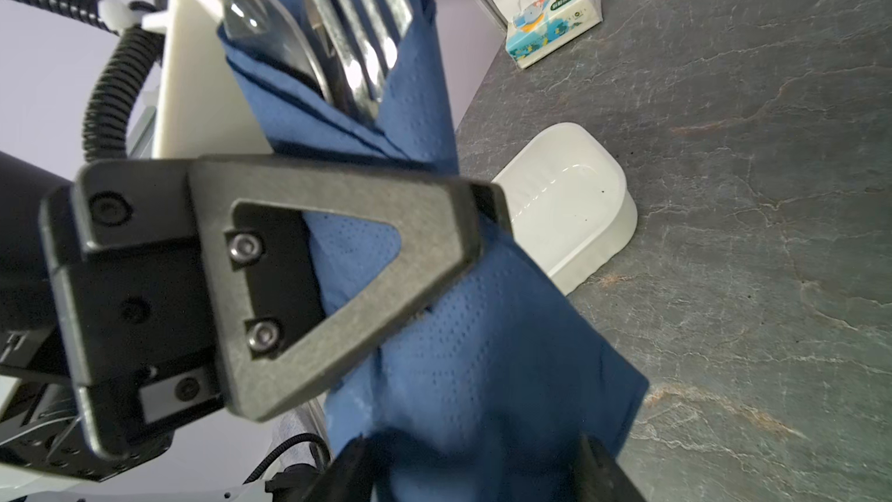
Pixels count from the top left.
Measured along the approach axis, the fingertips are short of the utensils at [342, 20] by 1.5 inches.
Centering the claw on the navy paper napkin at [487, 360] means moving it 0.2 inches to the right and 1.2 inches up.
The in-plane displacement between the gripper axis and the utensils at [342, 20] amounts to 1.1 inches to the left and 3.5 inches up.
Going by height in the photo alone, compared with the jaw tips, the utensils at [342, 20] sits higher.
